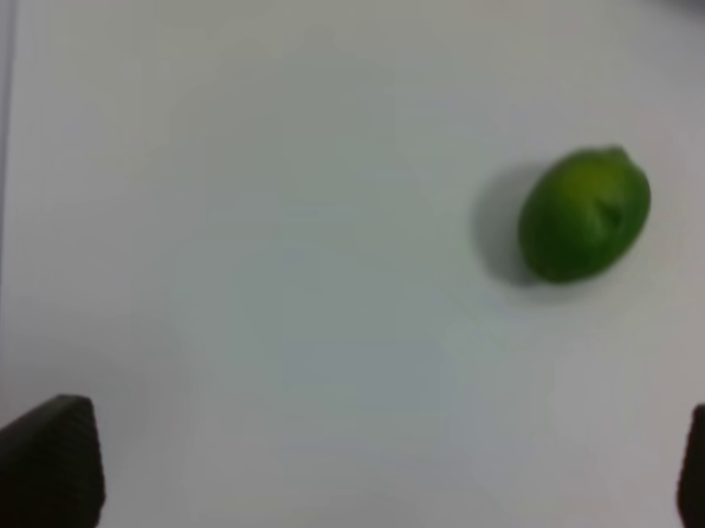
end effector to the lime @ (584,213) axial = 27 cm
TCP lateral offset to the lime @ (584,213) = Right: 12 cm
